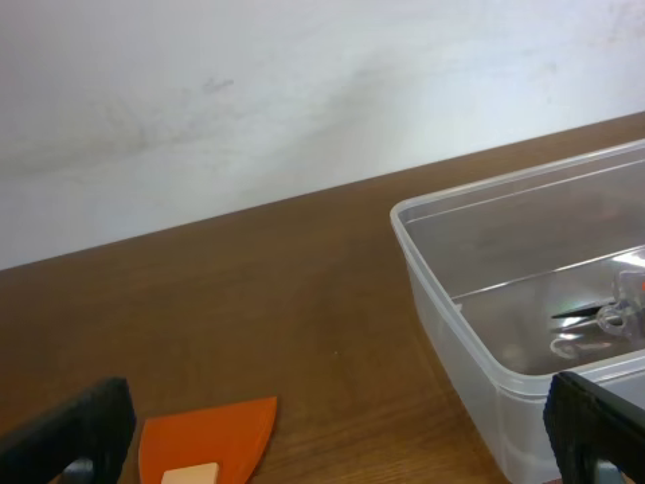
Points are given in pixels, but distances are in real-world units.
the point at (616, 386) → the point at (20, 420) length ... 418 mm
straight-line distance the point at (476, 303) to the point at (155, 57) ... 458 mm
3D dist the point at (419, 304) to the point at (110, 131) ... 452 mm
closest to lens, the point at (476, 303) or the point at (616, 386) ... the point at (616, 386)
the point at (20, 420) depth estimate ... 360 mm
